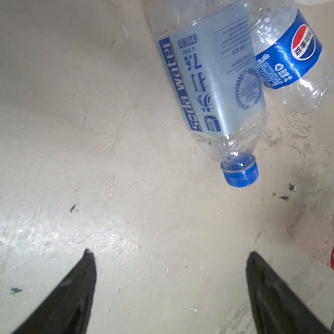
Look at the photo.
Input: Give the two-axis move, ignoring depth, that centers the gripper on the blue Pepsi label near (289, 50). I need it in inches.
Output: right by 4.0 inches, then up by 2.6 inches
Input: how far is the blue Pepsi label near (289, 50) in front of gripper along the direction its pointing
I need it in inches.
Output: 5.1 inches
